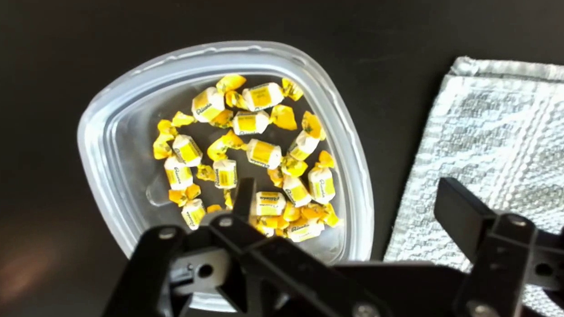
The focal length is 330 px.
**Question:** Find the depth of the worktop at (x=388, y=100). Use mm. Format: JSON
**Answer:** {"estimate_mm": 213}

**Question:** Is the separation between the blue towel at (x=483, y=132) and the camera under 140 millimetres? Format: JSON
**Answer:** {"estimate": false}

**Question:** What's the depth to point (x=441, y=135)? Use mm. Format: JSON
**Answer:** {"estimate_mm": 210}

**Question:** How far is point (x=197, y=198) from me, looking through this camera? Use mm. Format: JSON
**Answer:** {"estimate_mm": 265}

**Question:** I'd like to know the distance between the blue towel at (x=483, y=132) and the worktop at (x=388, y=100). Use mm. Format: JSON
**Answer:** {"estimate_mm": 61}

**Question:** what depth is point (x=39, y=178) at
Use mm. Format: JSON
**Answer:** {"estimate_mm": 296}

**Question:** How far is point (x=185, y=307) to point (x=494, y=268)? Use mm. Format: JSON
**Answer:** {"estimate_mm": 92}

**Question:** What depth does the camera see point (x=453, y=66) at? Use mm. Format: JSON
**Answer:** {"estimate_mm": 198}

